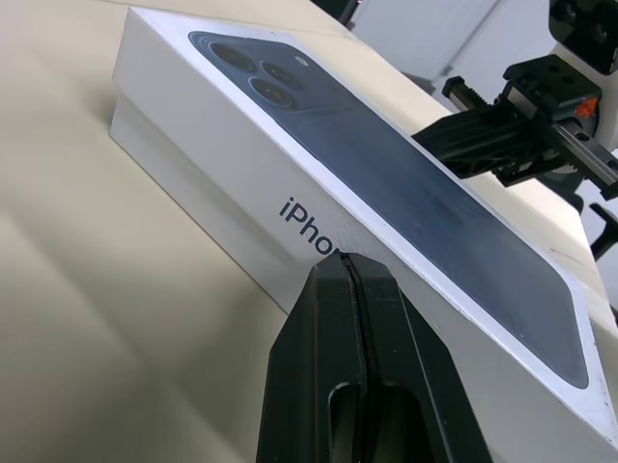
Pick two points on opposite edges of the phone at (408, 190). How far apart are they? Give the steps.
Actual span ≈ 16.3 cm
Edge pixels: (236, 37), (580, 343)
Span in pixels = √((580 - 236)² + (343 - 37)²) = 460 px
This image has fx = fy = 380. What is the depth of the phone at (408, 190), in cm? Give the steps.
Distance from the camera = focal length × actual span / span in pixels = 380 × 16.3 / 460 = 13.5 cm
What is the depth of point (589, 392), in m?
0.10
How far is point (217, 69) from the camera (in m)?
0.11
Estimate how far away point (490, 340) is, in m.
0.09
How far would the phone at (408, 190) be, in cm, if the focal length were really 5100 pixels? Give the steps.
Distance from the camera = focal length × actual span / span in pixels = 5100 × 16.3 / 460 = 180.7 cm
